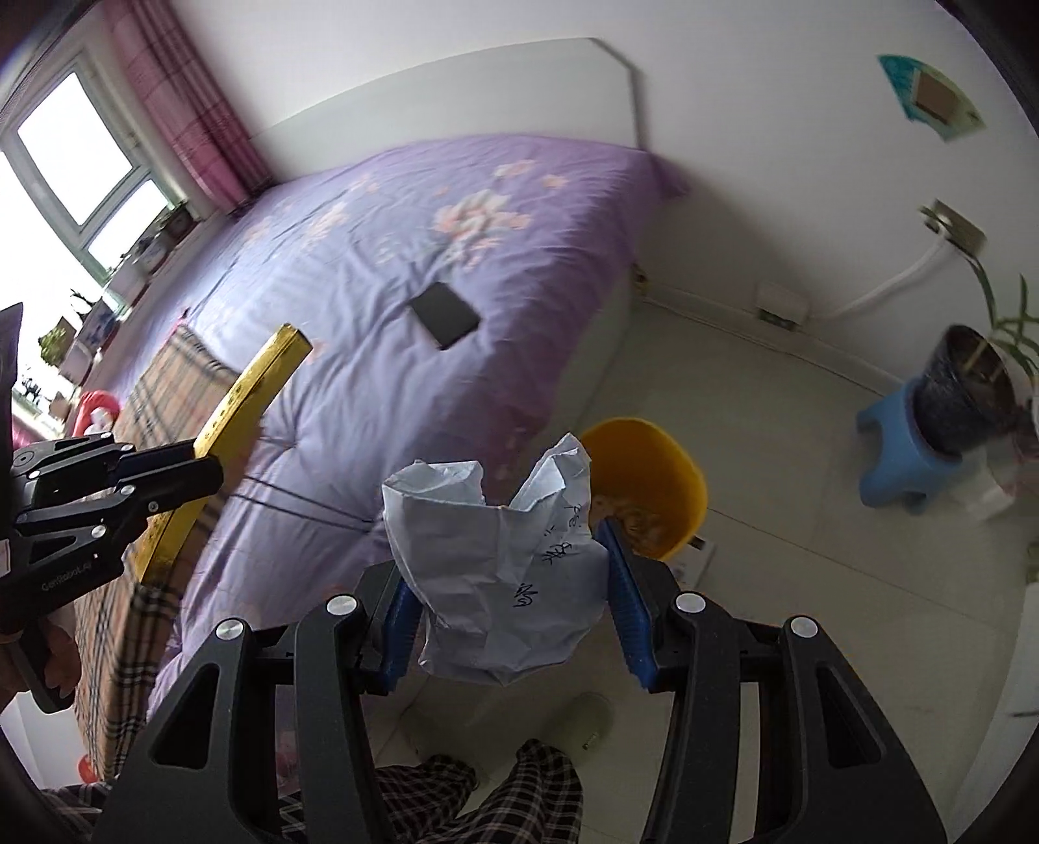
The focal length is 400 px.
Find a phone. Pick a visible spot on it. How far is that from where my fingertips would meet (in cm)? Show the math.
Where the fingertips would meet: at (521, 538), depth ≈ 12.9 cm
Phone: at (445, 315), depth ≈ 59.1 cm
Forward = object depth - fingertip depth = 59.1 - 12.9 = 46.2 cm
Right of the fingertips ≈ -11.2 cm
Down from the fingertips ≈ -21.0 cm
Total distance = √(forward² + right² + down²) = √(46.2² + (-11.2)² + (-21.0)²) = 52.0 cm
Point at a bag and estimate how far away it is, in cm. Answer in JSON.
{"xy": [510, 584], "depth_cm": 8.2}
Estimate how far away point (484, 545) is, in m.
0.080
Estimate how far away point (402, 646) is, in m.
0.074
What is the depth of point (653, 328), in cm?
108.1
